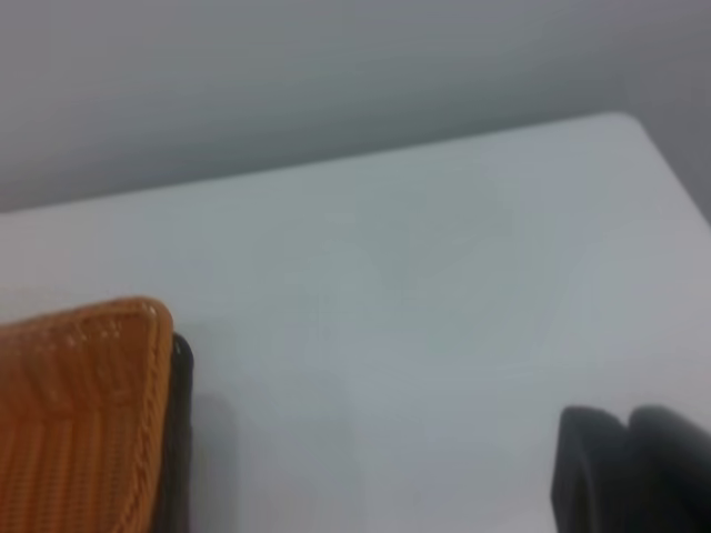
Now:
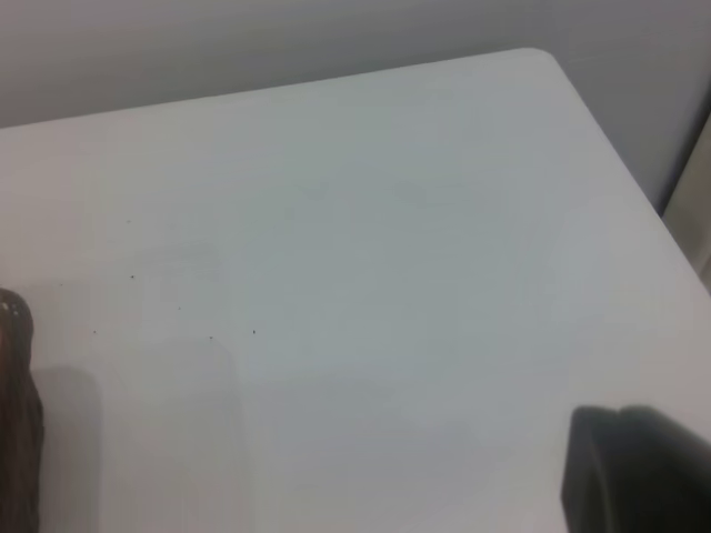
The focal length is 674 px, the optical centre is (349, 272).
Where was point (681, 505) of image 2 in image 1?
on the gripper
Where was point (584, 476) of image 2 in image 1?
on the gripper
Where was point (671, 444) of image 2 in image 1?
on the gripper
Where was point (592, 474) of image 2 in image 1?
on the gripper
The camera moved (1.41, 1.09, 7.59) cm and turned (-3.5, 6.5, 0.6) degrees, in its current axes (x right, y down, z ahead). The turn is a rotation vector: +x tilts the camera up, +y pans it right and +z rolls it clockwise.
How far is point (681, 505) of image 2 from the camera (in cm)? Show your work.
Match in image 1: it moves with the camera, so can't triangulate
Depth by eye: about 9.0 cm
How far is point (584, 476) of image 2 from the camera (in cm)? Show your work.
Match in image 1: it moves with the camera, so can't triangulate
Depth by eye: about 11.4 cm
